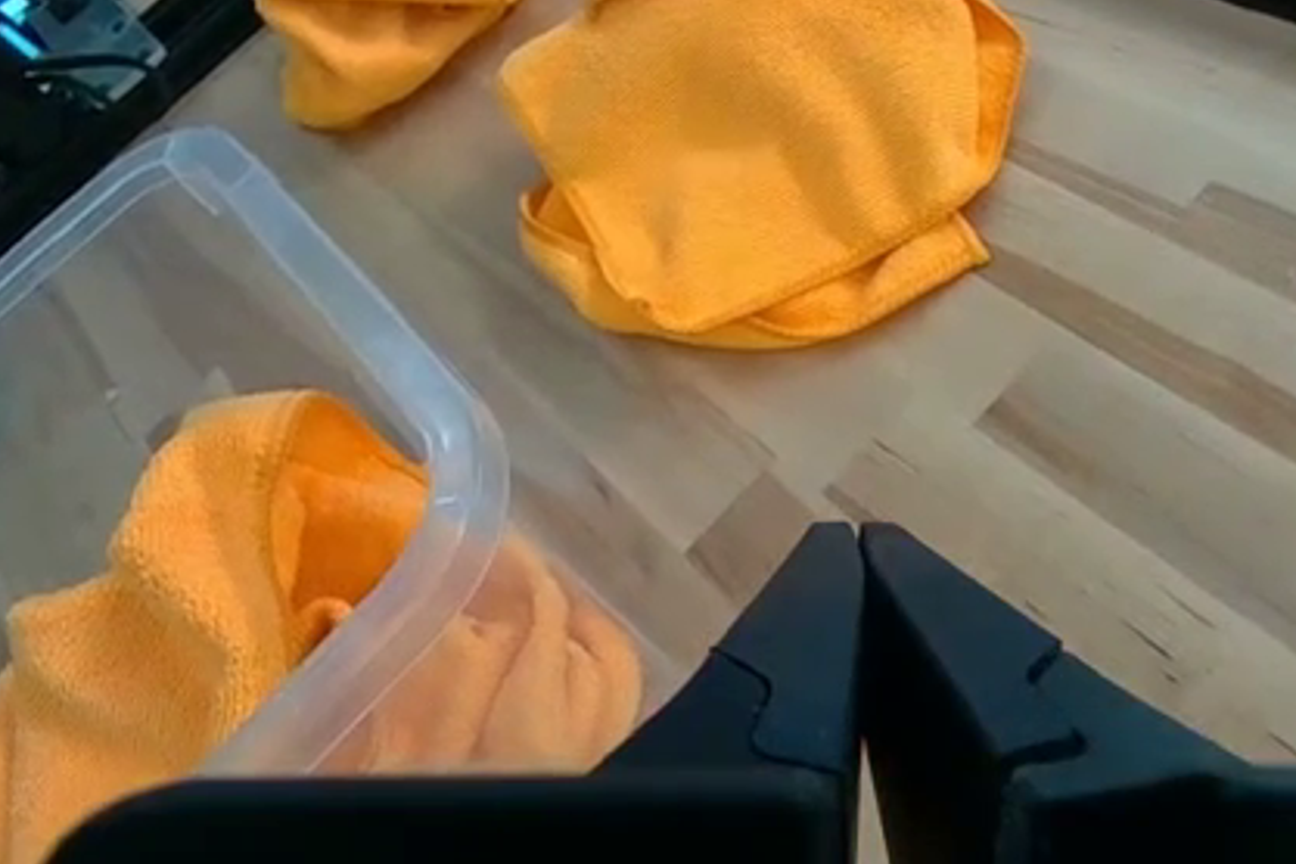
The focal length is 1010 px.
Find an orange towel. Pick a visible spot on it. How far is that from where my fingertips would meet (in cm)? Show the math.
Where the fingertips would meet: at (868, 562), depth ≈ 10.9 cm
Orange towel: at (762, 110), depth ≈ 36.5 cm
Ahead = object depth − fingertip depth = 36.5 − 10.9 = 25.6 cm
Right of the fingertips ≈ -1.3 cm
Down from the fingertips ≈ -12.0 cm
Total distance = √(ahead² + right² + down²) = √(25.6² + (-1.3)² + (-12.0)²) = 28.3 cm
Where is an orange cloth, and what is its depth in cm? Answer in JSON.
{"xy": [278, 501], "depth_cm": 27.8}
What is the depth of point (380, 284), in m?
0.44
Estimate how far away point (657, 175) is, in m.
0.38
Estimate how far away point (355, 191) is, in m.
0.48
